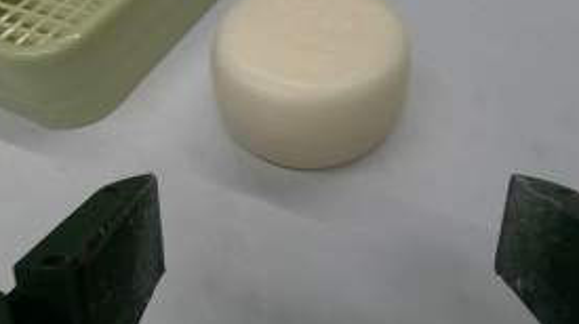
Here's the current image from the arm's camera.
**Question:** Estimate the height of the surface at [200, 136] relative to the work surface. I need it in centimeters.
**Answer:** ~0.0 centimeters

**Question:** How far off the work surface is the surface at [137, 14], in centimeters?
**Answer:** ~2.5 centimeters

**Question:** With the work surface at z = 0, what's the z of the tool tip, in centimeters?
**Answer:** ~3.3 centimeters

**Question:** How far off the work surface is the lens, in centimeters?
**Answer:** ~13.0 centimeters

